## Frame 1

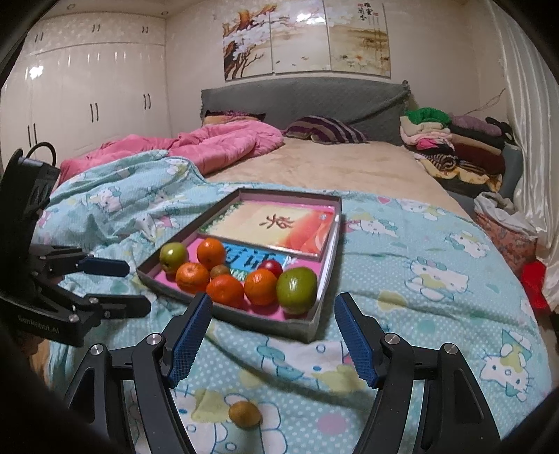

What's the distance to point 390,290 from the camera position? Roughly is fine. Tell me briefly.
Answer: Roughly 8 inches from the viewpoint.
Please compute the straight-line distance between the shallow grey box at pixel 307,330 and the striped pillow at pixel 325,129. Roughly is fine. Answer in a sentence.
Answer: That's roughly 58 inches.
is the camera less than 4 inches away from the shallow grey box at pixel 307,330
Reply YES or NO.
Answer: NO
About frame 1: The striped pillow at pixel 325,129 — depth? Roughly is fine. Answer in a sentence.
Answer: The striped pillow at pixel 325,129 sits about 53 inches away.
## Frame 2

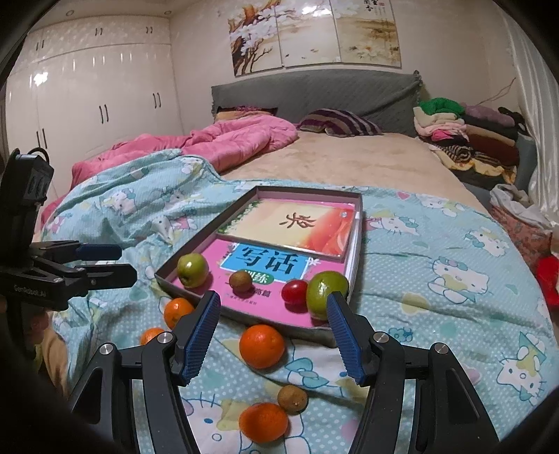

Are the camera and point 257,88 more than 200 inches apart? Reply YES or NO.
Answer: NO
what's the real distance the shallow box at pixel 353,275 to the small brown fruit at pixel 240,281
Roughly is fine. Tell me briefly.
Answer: Roughly 5 inches in a straight line.
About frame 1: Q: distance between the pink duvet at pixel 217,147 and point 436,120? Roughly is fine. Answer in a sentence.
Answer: I'd say 60 inches.
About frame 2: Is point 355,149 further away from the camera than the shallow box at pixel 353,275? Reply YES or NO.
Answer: YES
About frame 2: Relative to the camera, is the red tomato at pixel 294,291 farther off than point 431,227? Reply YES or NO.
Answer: NO
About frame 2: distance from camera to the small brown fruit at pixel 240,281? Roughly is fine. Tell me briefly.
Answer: 9 inches, roughly.
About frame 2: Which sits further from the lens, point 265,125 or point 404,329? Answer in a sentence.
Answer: Point 265,125, it's more distant.
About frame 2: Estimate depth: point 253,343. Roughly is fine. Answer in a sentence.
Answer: It's roughly 6 inches from the lens.
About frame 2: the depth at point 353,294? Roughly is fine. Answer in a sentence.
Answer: It's roughly 9 inches from the lens.
